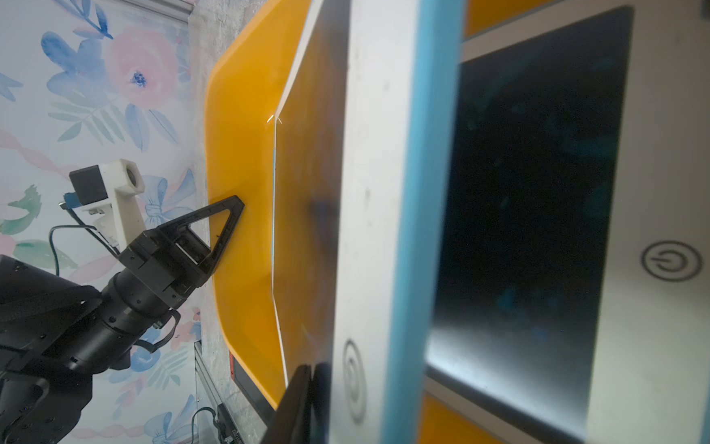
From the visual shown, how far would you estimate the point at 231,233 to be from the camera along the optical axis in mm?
277

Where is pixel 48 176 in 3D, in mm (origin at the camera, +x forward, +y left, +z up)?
(478, 573, 79)

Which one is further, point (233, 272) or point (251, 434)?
point (251, 434)

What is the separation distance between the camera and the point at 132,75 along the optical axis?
21.23 inches

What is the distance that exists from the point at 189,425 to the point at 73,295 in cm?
74.0

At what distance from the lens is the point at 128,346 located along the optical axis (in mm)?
255

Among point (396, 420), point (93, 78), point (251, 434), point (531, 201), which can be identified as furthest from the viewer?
point (93, 78)

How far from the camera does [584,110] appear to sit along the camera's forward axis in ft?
0.344

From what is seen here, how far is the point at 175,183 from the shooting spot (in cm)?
62.3

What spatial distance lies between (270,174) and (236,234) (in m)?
0.070

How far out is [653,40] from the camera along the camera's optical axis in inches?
3.61

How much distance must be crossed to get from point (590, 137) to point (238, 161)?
0.268 m

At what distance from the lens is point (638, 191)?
0.097 metres

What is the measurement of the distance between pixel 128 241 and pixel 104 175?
0.207 ft

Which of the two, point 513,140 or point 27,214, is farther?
point 27,214

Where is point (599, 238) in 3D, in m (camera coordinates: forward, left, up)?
(0.106, -0.090, -0.005)

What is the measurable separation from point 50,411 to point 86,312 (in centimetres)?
8.0

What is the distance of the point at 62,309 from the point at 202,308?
0.430 meters

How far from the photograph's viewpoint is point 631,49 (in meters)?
0.095

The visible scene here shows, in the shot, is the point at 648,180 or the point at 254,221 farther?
the point at 254,221

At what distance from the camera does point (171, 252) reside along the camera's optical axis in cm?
25.5

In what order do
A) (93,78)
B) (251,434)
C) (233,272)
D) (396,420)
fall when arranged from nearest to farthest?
(396,420)
(233,272)
(251,434)
(93,78)

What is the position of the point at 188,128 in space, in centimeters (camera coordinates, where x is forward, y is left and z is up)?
(62.2, 39.1, 20.5)
